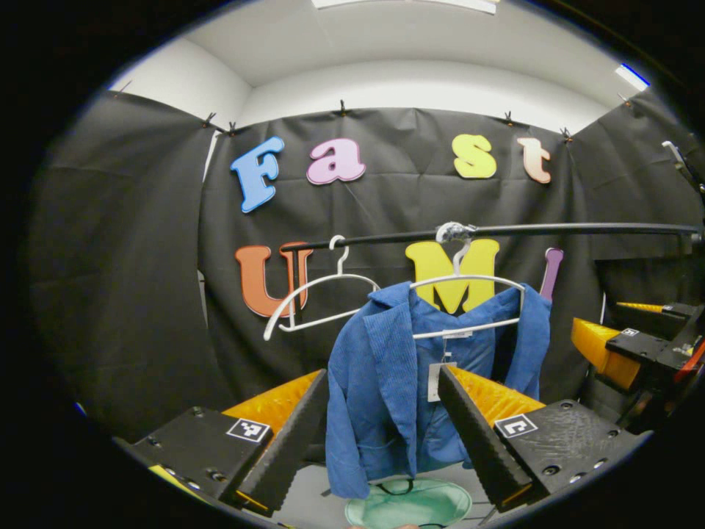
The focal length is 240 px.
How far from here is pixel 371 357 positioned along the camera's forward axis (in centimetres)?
27.8

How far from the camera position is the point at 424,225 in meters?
0.748

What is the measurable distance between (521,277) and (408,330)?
700 millimetres

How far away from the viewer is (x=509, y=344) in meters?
0.325

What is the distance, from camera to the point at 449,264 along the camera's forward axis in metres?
0.735

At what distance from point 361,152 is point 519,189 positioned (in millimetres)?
651

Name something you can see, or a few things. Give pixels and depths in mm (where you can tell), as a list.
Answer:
- hanger (467, 278)
- blue jacket (418, 382)
- rail (573, 229): 197 mm
- hamper (407, 507)

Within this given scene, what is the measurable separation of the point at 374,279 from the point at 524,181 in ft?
2.531

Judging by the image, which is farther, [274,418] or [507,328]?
[507,328]

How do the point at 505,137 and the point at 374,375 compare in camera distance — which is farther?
the point at 505,137

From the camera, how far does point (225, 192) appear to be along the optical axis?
2.673ft

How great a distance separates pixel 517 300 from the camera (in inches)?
12.54

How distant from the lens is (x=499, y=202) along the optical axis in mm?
737

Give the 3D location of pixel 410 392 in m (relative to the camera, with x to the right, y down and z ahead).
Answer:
(0.073, 0.195, 0.263)

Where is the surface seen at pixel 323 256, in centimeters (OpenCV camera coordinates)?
(-9.9, -3.0, 79.2)

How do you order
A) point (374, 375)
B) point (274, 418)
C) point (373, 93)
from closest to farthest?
point (274, 418)
point (374, 375)
point (373, 93)

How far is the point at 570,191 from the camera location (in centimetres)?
67.6

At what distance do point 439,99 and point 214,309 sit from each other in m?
1.535
